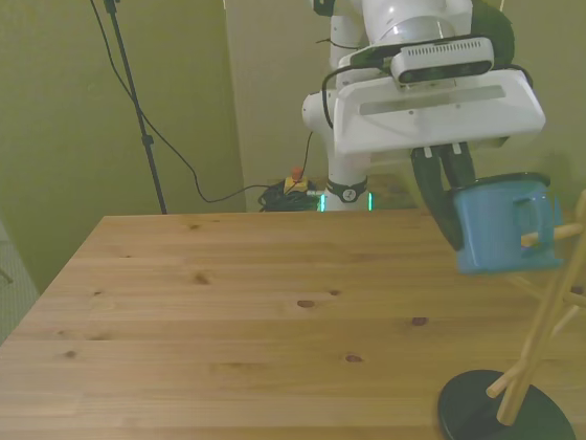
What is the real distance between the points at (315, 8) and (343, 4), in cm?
5.8
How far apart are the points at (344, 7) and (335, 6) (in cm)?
1.9
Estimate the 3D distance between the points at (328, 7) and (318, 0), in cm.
2.3
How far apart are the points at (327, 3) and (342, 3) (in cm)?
3.1
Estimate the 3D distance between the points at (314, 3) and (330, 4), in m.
0.03
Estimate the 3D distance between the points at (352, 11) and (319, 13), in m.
0.07
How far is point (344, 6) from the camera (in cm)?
80.7
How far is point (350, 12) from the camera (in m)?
0.82
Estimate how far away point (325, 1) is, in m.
0.80
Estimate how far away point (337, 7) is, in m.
0.81
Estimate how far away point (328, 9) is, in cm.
81.4
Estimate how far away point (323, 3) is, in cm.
80.1
